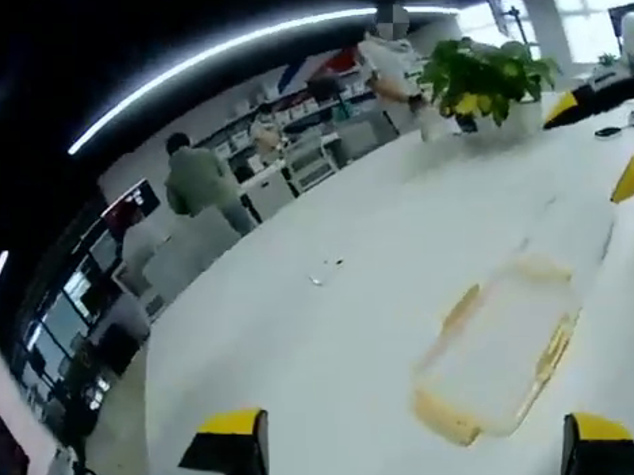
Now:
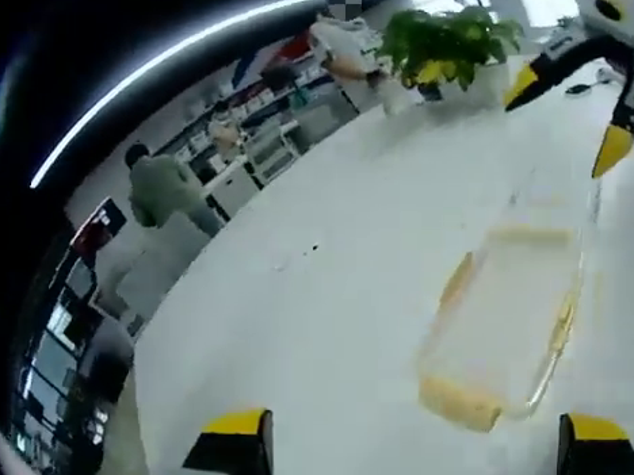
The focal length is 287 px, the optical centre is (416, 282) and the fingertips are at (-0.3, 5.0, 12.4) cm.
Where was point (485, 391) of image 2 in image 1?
[469, 411]
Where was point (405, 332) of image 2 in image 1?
[408, 350]
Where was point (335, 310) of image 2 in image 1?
[349, 322]
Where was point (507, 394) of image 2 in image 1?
[490, 415]
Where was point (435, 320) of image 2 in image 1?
[436, 342]
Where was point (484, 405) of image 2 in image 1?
[466, 422]
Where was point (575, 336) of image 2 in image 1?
[561, 369]
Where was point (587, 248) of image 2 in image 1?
[588, 286]
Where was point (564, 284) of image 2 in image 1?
[557, 322]
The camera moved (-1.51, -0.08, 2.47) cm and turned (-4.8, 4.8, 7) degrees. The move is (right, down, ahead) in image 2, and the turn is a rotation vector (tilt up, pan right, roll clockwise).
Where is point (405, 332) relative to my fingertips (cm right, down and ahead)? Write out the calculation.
Same point in image 1: (408, 350)
Lens distortion: small
Without the rotation = (408, 350) rotated by (4.8, -4.8, -7) degrees = (391, 327)
Parallax in x = 391 - 405 = -14 px
Pixels from centre = 391 - 416 = -25 px
Depth = (focal length · move right - pixels from centre · move ahead) / parallax = (287 · (-1.51) - (-25) · 2.47) / (-14) = (-433.37 - (-61.75)) / (-14) = -371.62 / (-14) = 26.5 cm
Right of the camera = (x - centre x) · depth / focal length = (405 - 416) · 26.5 / 287 = -1.0 cm
Down from the camera = (y - centre y) · depth / focal length = (332 - 282) · 26.5 / 287 = 4.6 cm
Offset = (right, down, depth) - fingertips = (-1.0, 4.6, 26.5) - (-0.3, 5.0, 12.4) = (-0.7, -0.4, 14.1) cm
Is that point where the fingertips would close? no
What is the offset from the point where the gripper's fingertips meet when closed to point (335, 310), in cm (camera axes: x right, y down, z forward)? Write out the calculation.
Same point in image 1: (349, 322)
Lens distortion: small
Without the rotation = (349, 322) rotated by (4.8, -4.8, -7) degrees = (328, 308)
Parallax in x = 328 - 335 = -7 px, too small to triangulate
Depth ≈ 31.8 cm
Right of the camera ≈ -9.3 cm
Down from the camera ≈ 3.2 cm
Offset = (right, down, depth) - fingertips = (-9.3, 3.2, 31.8) - (-0.3, 5.0, 12.4) = (-9.0, -1.8, 19.4) cm
Is that point where the fingertips would close? no
